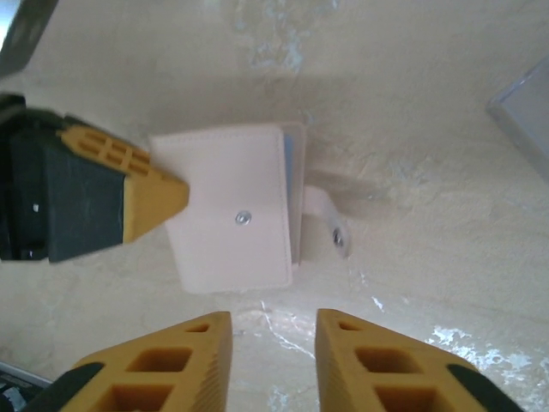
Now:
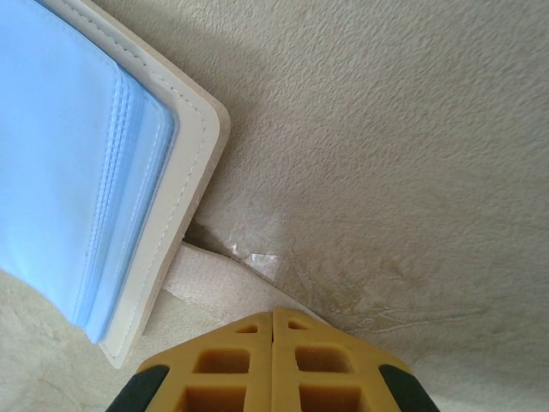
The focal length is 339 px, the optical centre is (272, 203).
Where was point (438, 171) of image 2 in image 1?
[448, 119]
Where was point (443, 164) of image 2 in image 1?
[450, 117]
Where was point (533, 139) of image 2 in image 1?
[476, 110]
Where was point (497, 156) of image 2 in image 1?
[466, 115]
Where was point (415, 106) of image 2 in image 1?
[442, 99]
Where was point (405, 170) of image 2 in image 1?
[437, 119]
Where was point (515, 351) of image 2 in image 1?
[472, 187]
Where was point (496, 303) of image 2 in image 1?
[465, 167]
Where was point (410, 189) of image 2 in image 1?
[438, 126]
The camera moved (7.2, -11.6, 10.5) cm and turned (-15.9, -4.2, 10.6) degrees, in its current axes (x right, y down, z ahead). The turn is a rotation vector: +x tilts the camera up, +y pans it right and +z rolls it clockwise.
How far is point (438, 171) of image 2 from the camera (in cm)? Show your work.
Same point in image 1: (448, 119)
Lens distortion: small
Without the rotation = (448, 119) rotated by (15.9, 4.2, -10.6) degrees = (476, -39)
Disparity in y = -39 - 171 = -210 px
Pixels from centre = -39 - 203 = -242 px
Depth = (focal length * move down - pixels from centre * move ahead) / disparity = (339 * (-11.6) - (-242) * 10.5) / (-210) = (-3932.4 - (-2541)) / (-210) = -1391.4 / (-210) = 6.6 cm
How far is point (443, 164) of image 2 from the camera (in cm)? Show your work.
Same point in image 1: (450, 117)
Lens distortion: small
Without the rotation = (450, 117) rotated by (15.9, 4.2, -10.6) degrees = (479, -42)
Disparity in y = -42 - 164 = -206 px
Pixels from centre = -42 - 203 = -245 px
Depth = (focal length * move down - pixels from centre * move ahead) / disparity = (339 * (-11.6) - (-245) * 10.5) / (-206) = (-3932.4 - (-2572.5)) / (-206) = -1359.9 / (-206) = 6.6 cm
